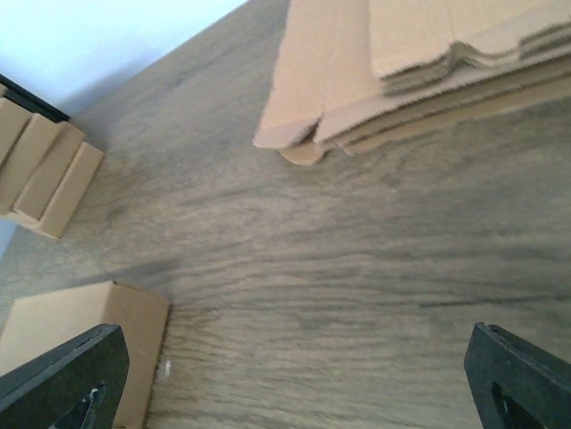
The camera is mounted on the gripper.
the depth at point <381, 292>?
Approximately 19.9 centimeters.
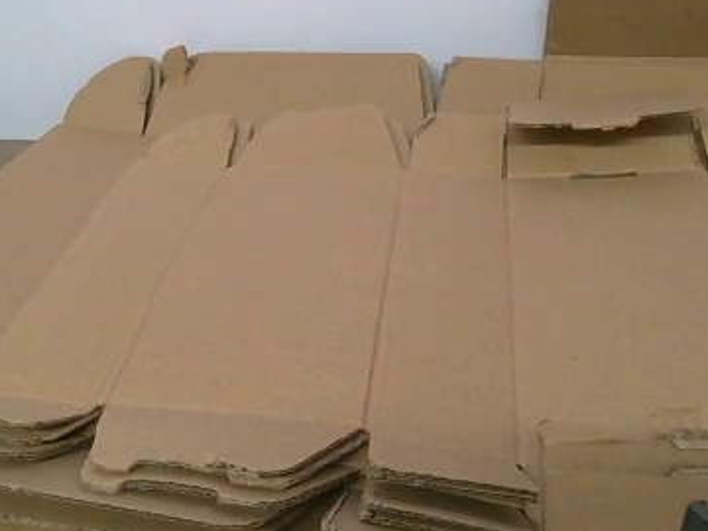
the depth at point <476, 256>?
Approximately 32.5 centimeters.
